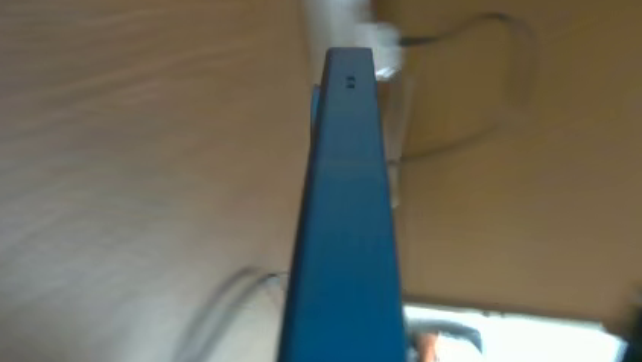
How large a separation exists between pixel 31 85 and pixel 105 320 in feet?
0.307

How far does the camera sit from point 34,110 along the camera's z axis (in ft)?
0.553

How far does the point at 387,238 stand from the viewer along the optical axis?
8.8 cm

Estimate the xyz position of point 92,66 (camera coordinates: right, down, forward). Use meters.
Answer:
(-0.086, -0.043, 0.192)

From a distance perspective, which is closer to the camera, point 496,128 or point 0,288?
point 0,288

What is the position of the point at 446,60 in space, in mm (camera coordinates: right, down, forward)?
(211, -203, 819)

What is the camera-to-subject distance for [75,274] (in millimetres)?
186

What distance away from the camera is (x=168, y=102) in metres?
0.236

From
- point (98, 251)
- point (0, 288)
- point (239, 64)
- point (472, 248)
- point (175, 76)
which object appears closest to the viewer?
point (0, 288)

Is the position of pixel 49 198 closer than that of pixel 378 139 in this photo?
No

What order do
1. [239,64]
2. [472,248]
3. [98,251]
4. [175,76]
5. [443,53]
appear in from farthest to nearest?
1. [472,248]
2. [443,53]
3. [239,64]
4. [175,76]
5. [98,251]

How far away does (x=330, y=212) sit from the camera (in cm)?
9.4

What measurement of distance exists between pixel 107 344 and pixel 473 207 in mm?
783

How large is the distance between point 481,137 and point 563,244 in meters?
0.247

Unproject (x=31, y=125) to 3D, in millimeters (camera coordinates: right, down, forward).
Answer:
(-95, -18, 168)

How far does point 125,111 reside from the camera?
8.23 inches

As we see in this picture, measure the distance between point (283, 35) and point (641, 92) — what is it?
63.9 cm

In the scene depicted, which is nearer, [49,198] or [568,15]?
[49,198]

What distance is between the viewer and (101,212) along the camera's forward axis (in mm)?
198

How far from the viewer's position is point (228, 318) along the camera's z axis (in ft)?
0.968

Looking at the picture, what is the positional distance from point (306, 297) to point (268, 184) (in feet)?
0.878

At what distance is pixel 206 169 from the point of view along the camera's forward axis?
26.9cm

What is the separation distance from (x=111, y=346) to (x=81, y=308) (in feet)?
0.082
